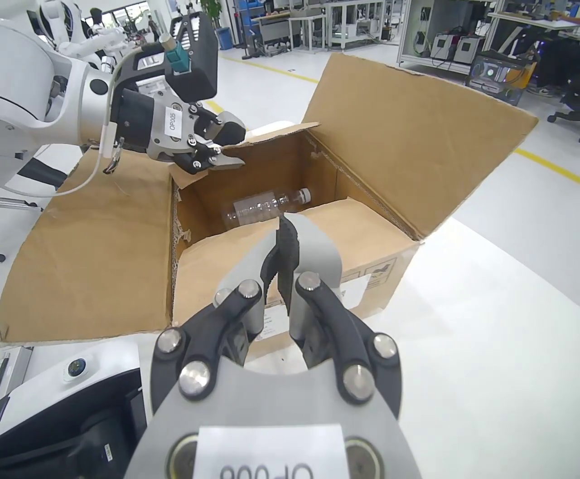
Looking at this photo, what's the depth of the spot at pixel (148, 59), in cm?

17.4 centimeters

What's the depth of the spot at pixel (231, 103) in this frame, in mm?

2855 millimeters

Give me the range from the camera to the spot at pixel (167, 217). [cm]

25.7 centimeters

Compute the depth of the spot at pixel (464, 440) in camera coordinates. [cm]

20.9 centimeters

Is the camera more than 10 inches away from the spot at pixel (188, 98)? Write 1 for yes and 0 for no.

0

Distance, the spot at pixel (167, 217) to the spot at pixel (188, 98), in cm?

13.5 centimeters

